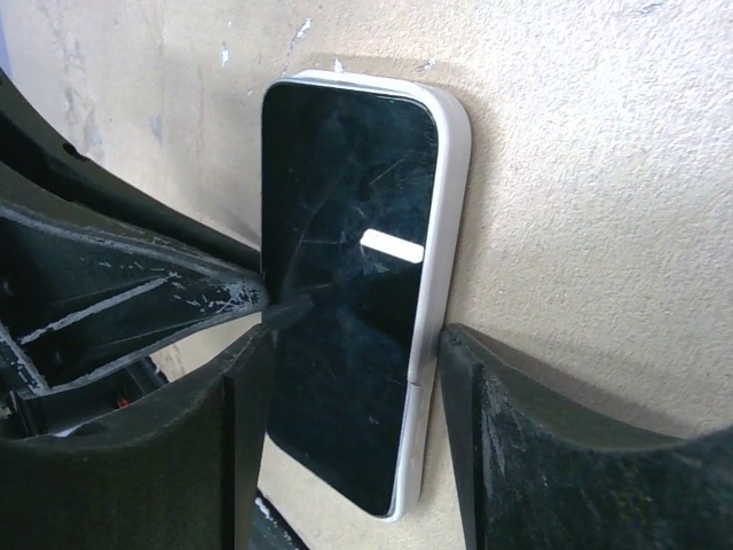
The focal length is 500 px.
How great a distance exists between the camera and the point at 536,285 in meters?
0.127

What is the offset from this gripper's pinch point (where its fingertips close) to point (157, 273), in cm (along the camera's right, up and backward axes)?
(-6.7, 1.8, -1.5)

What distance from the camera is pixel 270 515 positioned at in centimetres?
27.8

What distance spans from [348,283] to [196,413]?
0.082m

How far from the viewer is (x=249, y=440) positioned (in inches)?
4.50

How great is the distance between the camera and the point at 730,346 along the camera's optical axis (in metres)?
0.099

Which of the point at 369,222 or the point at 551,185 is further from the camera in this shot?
the point at 369,222

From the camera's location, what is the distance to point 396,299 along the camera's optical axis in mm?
146

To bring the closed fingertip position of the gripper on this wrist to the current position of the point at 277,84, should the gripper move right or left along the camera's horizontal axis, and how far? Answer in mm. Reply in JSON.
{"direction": "left", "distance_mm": 25}

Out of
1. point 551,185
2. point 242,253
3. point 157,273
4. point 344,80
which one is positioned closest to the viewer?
point 551,185

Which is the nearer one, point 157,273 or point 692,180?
point 692,180

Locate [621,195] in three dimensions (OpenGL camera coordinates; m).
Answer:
(0.055, 0.017, -0.108)

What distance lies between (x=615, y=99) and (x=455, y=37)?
0.147 ft

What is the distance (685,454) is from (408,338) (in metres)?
0.106

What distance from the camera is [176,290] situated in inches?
6.66

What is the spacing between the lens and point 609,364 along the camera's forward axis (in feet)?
0.386

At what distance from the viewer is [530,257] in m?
0.127

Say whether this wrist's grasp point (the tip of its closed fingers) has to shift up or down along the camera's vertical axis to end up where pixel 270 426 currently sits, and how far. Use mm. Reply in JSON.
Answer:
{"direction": "down", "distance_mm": 47}

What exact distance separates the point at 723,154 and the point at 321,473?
165 mm

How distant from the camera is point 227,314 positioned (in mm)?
179

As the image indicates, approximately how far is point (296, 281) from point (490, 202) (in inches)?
2.93

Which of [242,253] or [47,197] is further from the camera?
[242,253]

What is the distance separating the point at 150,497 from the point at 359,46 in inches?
5.32

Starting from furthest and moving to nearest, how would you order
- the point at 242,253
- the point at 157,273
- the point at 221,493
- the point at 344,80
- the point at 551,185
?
the point at 242,253 > the point at 157,273 > the point at 344,80 > the point at 551,185 > the point at 221,493

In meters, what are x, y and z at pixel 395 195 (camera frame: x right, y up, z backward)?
(0.008, 0.022, -0.137)

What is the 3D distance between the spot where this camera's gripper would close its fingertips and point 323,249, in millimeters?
31

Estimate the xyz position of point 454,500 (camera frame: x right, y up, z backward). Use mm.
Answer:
(30, -77, -168)
